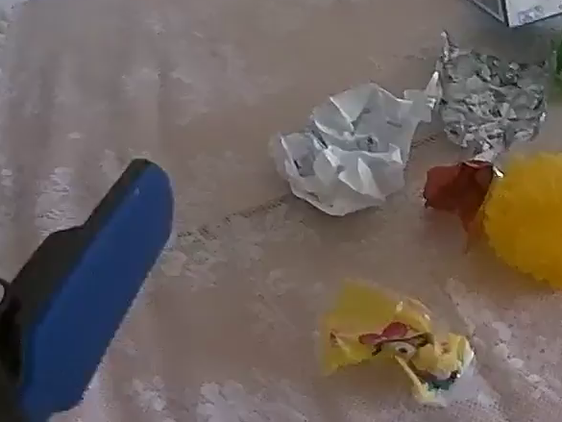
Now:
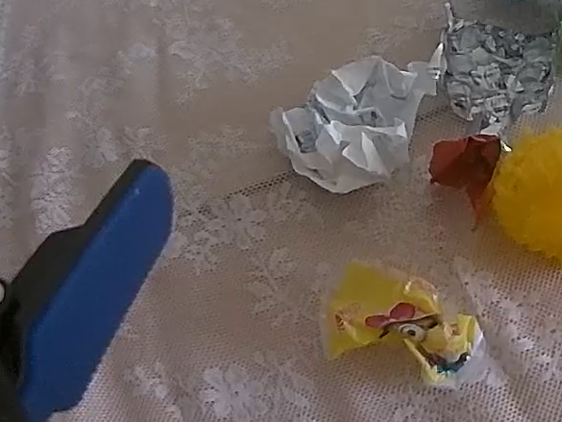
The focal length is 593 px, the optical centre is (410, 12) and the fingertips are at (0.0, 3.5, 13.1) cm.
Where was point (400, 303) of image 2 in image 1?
[393, 322]
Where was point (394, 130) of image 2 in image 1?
[389, 155]
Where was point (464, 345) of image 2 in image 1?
[454, 363]
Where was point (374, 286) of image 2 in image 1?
[367, 306]
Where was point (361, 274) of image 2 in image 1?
[356, 294]
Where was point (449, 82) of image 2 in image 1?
[443, 109]
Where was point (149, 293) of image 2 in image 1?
[148, 308]
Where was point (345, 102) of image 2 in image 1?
[342, 127]
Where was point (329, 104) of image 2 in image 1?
[327, 129]
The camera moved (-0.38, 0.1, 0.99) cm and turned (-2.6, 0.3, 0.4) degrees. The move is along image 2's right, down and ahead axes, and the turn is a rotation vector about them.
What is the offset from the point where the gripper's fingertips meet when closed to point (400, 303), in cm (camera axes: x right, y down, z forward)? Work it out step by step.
In image 1: (393, 322)
Lens distortion: too large to triangulate
Depth by eye ≈ 23.5 cm
Right of the camera ≈ -0.4 cm
Down from the camera ≈ 12.6 cm
Offset = (right, down, depth) − fingertips = (-0.4, 12.6, 23.5) − (0.0, 3.5, 13.1) = (-0.4, 9.1, 10.4) cm
Between the fingers? no
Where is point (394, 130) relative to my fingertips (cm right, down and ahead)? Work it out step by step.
In image 1: (389, 155)
Lens distortion: small
Without the rotation = (389, 155) rotated by (2.6, -0.3, -0.4) degrees = (387, 127)
Disparity in x = 387 − 394 = -7 px, too small to triangulate
Depth by eye ≈ 29.1 cm
Right of the camera = (x − centre x) × depth / focal length = (394 − 410) × 29.1 / 593 = -0.8 cm
Down from the camera = (y − centre y) × depth / focal length = (130 − 12) × 29.1 / 593 = 5.8 cm
Offset = (right, down, depth) − fingertips = (-0.8, 5.8, 29.1) − (0.0, 3.5, 13.1) = (-0.8, 2.3, 16.0) cm
Between the fingers? no
